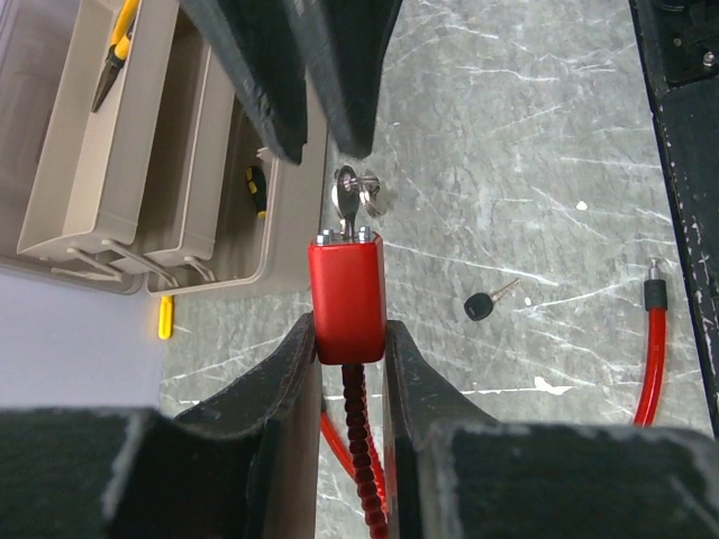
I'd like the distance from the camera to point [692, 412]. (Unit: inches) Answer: 14.7 inches.
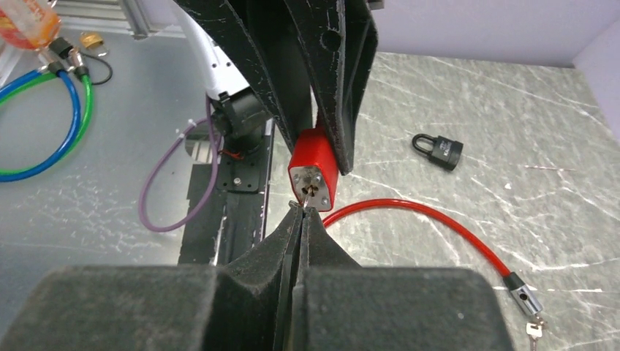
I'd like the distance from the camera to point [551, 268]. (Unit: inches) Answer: 20.3 inches.
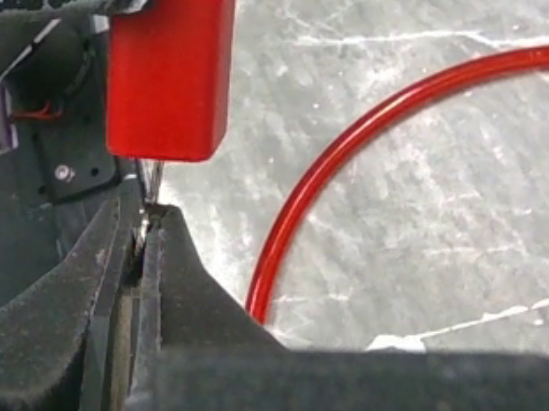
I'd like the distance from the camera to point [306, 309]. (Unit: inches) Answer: 18.0 inches.
